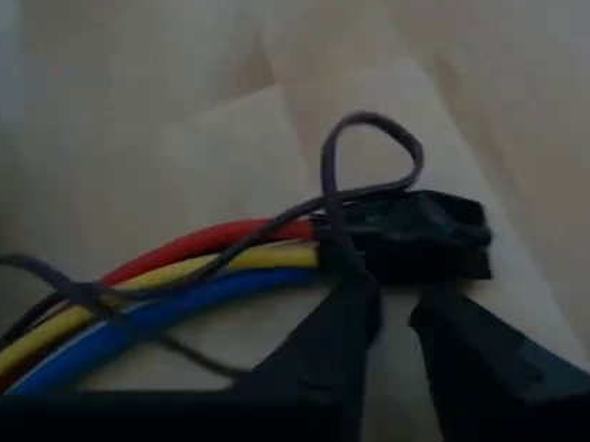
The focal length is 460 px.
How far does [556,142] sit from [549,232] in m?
0.026

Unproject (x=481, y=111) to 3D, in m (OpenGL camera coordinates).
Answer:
(0.051, 0.030, -0.120)

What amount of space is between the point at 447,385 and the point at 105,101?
0.129 m

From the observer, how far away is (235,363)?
103 mm

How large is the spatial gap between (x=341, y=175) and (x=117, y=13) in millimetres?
107

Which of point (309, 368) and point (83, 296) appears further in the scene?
point (83, 296)

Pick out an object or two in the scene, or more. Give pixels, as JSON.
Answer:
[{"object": "loose dark rubber band", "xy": [368, 148]}]

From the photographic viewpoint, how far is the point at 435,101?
0.124 m

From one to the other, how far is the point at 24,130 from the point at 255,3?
0.272ft

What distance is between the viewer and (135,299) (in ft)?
0.354

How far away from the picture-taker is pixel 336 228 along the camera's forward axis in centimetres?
10.1

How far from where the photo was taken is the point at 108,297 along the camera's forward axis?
0.109 metres

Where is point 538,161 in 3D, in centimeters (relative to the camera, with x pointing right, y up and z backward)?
(6.2, 1.5, -11.1)

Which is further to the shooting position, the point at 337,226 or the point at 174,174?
the point at 174,174

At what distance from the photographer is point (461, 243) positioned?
0.316ft

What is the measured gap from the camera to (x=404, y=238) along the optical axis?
0.320ft

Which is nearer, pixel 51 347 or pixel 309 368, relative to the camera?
pixel 309 368

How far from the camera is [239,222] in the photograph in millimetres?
109
